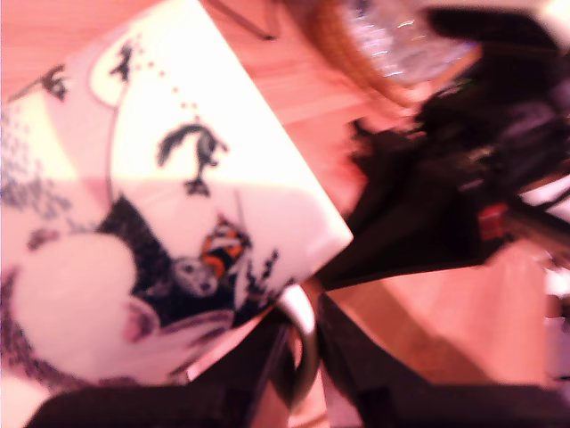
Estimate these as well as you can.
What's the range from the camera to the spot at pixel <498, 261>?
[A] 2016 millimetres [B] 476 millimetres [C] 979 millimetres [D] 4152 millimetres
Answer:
B
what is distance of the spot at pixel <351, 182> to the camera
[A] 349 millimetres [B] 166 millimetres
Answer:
A
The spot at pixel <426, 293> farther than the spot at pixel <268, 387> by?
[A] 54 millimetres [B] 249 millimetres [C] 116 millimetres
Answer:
B
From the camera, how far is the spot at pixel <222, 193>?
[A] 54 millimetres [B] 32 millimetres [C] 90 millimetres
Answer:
C
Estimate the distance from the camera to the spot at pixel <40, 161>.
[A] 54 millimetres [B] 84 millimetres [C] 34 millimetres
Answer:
B
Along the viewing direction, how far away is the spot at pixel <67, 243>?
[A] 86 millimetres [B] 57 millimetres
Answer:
A
